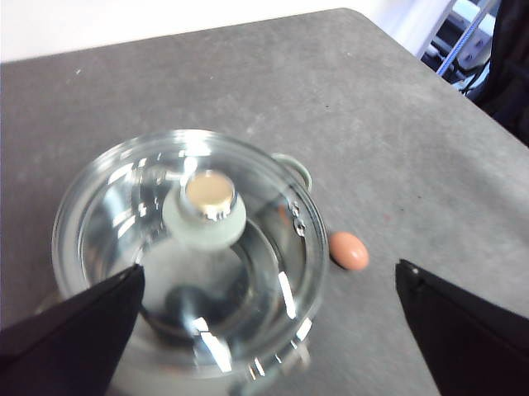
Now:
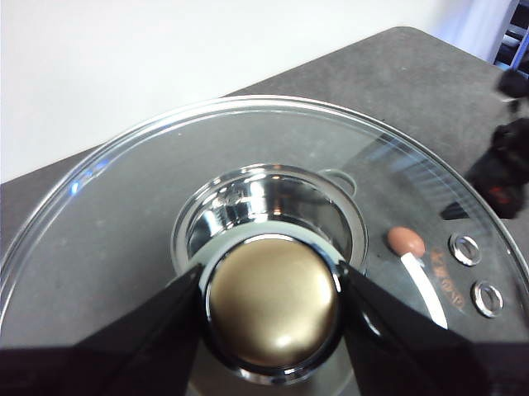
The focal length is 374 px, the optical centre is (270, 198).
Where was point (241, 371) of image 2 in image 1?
moved
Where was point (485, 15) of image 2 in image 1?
[421, 18]
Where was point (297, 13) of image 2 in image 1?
out of view
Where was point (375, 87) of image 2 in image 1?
[320, 67]
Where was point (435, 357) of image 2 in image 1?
on the gripper
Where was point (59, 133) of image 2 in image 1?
out of view
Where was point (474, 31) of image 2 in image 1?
[409, 32]
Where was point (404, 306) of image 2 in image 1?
on the gripper
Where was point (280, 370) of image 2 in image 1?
moved
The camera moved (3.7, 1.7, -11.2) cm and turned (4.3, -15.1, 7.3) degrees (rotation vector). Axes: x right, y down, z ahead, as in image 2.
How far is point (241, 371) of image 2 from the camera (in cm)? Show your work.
Match in image 1: it moved, so can't triangulate
Depth by eye ≈ 10.1 cm
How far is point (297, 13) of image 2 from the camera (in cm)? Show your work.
Match in image 1: out of view, so can't triangulate
Depth by eye ≈ 85.5 cm
